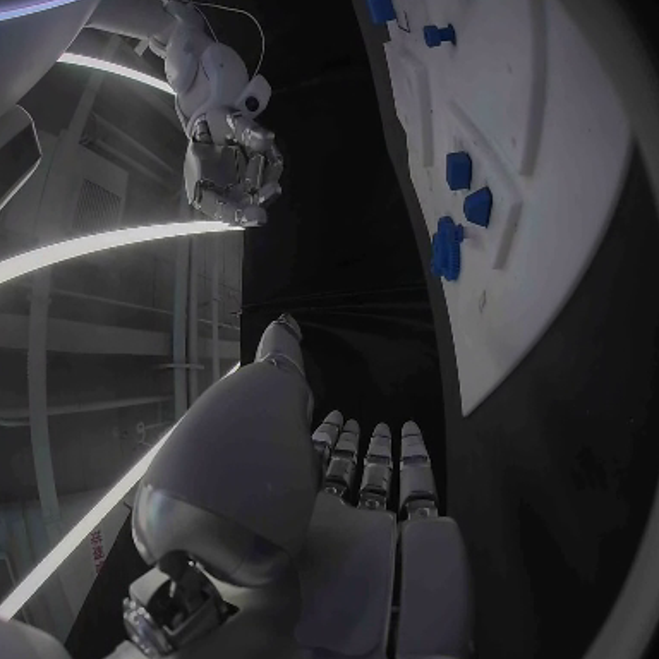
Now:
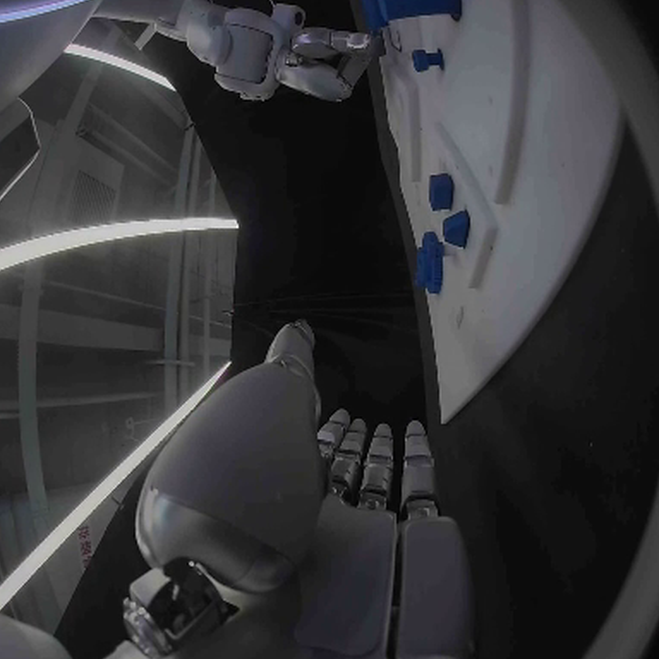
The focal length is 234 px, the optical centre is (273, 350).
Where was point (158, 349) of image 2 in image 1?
[167, 353]
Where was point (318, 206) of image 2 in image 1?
[324, 203]
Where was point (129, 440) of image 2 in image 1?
[140, 444]
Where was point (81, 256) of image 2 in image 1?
[88, 264]
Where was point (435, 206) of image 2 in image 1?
[452, 186]
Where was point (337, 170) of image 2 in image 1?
[342, 165]
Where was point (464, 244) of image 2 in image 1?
[486, 223]
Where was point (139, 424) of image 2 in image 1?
[150, 429]
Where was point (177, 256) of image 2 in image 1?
[184, 260]
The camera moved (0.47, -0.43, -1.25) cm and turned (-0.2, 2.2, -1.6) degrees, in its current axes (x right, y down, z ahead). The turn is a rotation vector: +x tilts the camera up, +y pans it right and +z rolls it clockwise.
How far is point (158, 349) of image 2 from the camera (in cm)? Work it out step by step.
In image 1: (167, 353)
Lens distortion: too large to triangulate
Depth ≈ 235.4 cm
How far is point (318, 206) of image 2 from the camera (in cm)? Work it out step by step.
In image 1: (324, 203)
Lens distortion: too large to triangulate
Depth ≈ 120.6 cm
